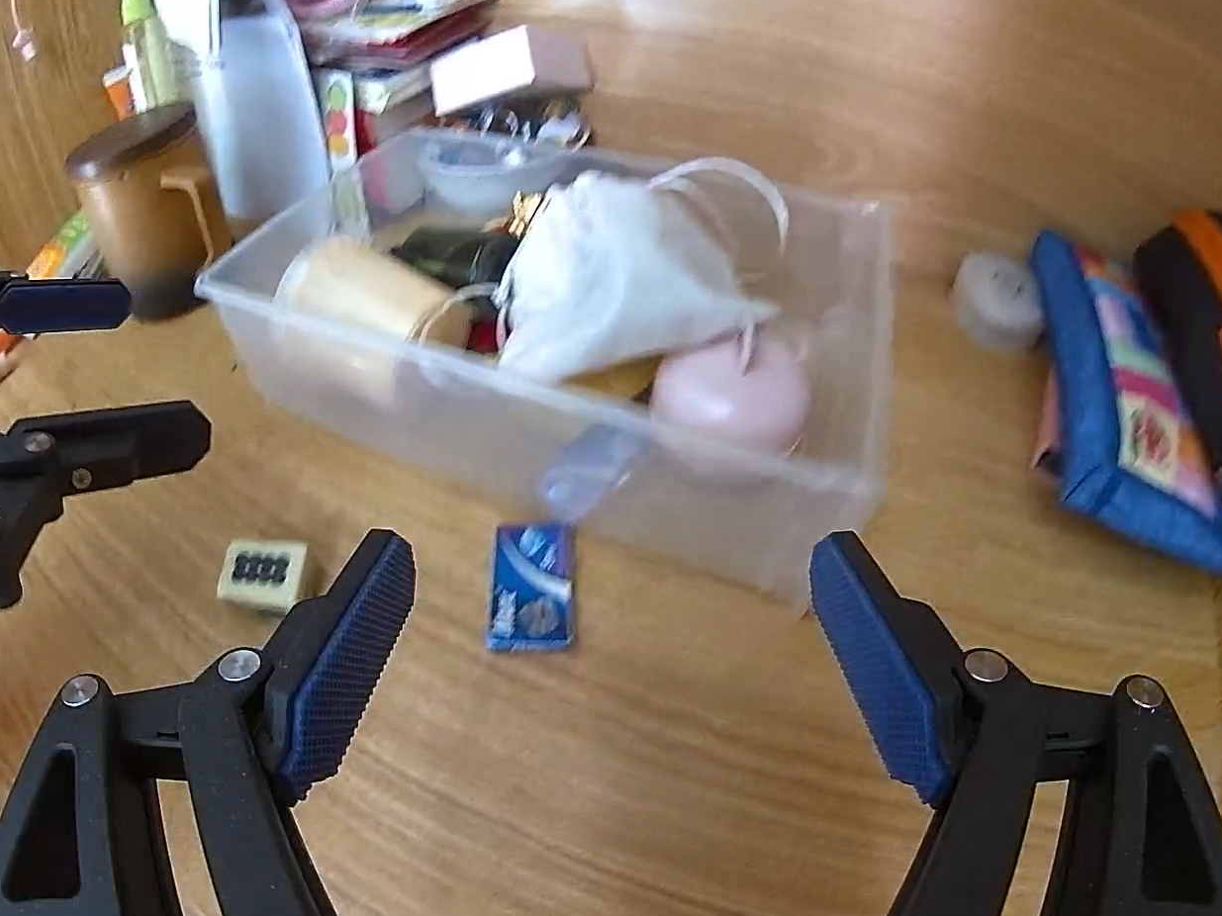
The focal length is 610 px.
Input: Would the gripper, opening to 1.5 inches, be too small for the blue Max razor-blade pack?
Output: Nope.
Input: To get to the blue Max razor-blade pack, what vertical direction in the photo does the white pouch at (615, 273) need to move in?
Output: Down.
